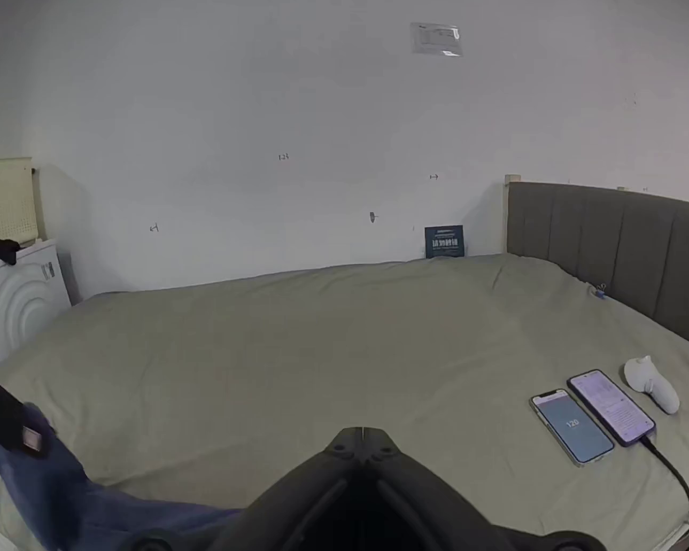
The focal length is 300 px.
the camera and pixel (124, 243) more than 200 cm apart? no
Distance to pixel (417, 80) exceeds distance to pixel (235, 321) by how much? Use centimeters. approx. 31.2 cm
What's the depth of pixel (205, 171) in this frame? Use centimeters. approx. 115.7 cm
What's the 3D distance pixel (214, 127) to pixel (124, 243)? Use centimeters. approx. 68.6 cm
Distance of pixel (187, 320) from camera < 60 cm? no
